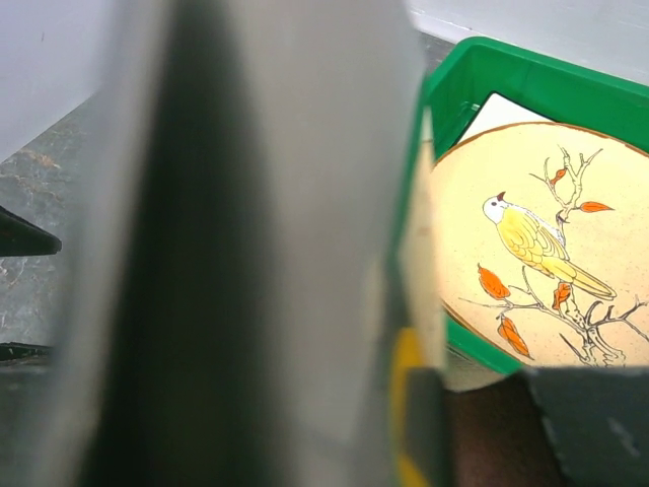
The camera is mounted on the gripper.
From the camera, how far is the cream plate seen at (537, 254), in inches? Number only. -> 10.9
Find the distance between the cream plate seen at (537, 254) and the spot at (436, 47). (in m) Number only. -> 0.270
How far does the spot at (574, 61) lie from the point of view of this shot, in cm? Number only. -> 38.1
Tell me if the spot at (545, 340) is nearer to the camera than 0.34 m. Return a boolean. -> true
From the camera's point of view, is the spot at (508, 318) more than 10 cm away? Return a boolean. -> true
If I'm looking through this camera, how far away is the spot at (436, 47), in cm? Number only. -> 42.9
